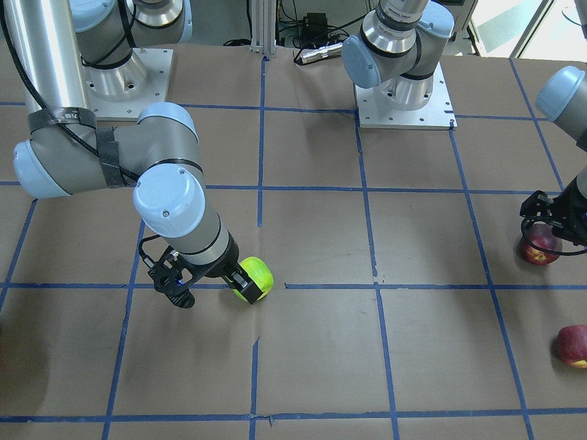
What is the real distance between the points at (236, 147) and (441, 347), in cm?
63.1
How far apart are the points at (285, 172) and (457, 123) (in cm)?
47.0
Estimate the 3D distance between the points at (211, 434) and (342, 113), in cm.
78.6
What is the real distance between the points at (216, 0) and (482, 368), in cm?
230.4
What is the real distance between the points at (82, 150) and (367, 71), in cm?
60.6
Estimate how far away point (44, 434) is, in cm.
70.4
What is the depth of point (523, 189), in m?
1.00
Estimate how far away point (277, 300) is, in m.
0.84
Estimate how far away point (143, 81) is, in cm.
108.2
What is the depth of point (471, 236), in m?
0.94
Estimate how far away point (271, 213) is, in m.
0.94
